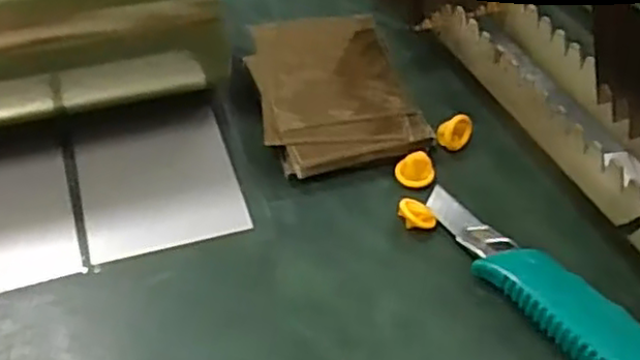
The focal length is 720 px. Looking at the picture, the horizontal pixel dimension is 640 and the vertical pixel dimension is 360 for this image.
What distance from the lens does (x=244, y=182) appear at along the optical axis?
0.384m

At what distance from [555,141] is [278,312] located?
168mm

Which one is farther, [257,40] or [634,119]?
[257,40]

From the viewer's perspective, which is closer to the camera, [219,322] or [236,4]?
[219,322]

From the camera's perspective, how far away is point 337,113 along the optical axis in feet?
1.310

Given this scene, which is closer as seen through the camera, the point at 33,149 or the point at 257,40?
the point at 33,149

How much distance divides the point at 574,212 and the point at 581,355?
9.7 cm

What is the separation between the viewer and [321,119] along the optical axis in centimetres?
39.7

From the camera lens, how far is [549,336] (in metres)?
0.318

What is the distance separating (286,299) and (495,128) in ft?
0.566

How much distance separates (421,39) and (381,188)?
13.6cm

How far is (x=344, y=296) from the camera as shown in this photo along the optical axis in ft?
1.089

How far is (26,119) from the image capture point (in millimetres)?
394

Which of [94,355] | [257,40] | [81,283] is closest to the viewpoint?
[94,355]

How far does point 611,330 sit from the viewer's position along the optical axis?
0.308 m

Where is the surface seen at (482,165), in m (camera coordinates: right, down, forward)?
(0.090, -0.008, 0.400)

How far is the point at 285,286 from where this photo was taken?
0.334 meters

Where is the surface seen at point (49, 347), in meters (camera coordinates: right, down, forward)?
(-0.114, 0.070, 0.302)

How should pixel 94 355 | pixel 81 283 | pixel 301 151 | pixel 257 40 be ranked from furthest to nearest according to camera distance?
pixel 257 40
pixel 301 151
pixel 81 283
pixel 94 355

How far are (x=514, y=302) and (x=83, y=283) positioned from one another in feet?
0.656

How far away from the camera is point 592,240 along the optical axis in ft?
1.202

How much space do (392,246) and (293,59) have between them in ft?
0.468

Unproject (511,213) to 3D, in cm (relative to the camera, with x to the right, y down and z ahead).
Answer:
(10.1, 1.8, 37.8)
